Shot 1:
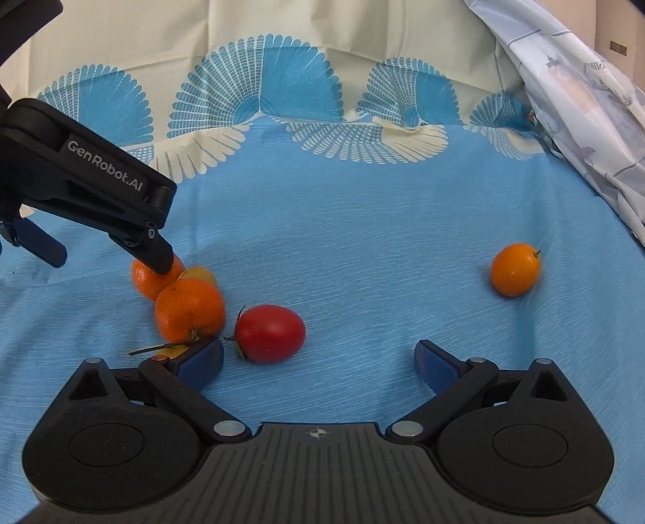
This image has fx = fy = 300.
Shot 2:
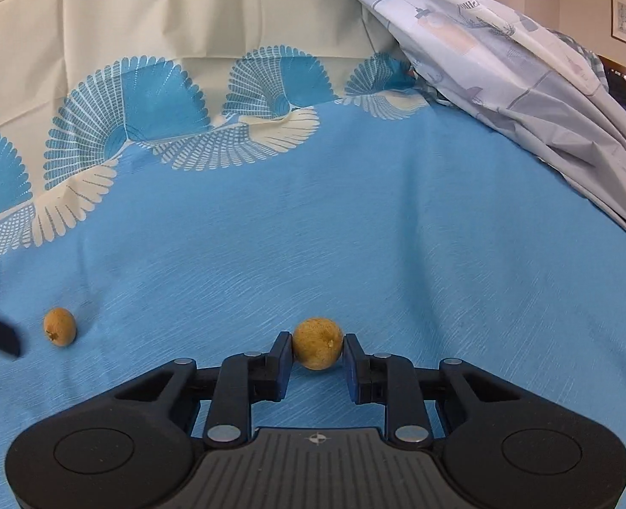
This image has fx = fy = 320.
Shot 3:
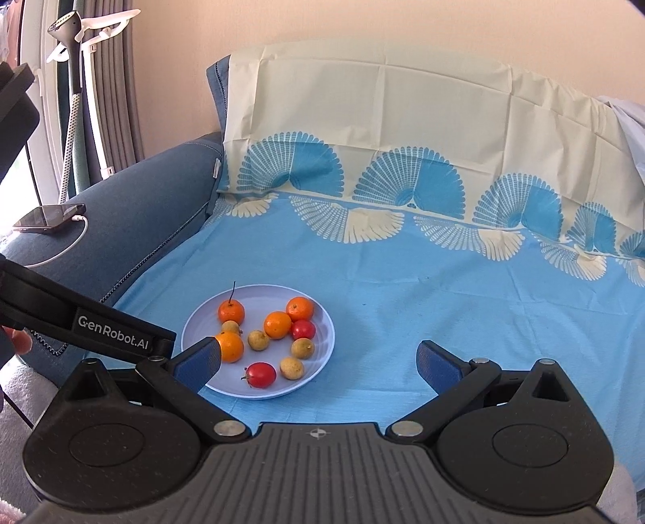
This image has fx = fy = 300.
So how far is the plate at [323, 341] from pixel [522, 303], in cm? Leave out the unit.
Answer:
35.1
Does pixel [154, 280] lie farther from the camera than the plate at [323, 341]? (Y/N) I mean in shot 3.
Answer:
Y
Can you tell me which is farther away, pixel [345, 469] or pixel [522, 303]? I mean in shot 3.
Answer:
pixel [522, 303]
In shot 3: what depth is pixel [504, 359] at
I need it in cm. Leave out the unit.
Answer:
34.2
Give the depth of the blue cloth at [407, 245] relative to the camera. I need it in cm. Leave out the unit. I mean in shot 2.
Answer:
21.7
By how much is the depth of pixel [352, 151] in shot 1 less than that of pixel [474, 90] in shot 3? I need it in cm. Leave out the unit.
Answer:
20.7
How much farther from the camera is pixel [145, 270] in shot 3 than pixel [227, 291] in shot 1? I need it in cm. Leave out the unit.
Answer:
29.5
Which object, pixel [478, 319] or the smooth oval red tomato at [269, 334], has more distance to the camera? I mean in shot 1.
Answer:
pixel [478, 319]
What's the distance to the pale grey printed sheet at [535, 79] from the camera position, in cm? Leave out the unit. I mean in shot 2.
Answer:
40.5
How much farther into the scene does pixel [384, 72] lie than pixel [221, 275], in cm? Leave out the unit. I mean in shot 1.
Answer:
23.0
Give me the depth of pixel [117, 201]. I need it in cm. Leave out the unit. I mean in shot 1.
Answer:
8.0
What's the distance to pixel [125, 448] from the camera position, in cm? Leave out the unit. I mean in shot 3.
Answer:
4.3
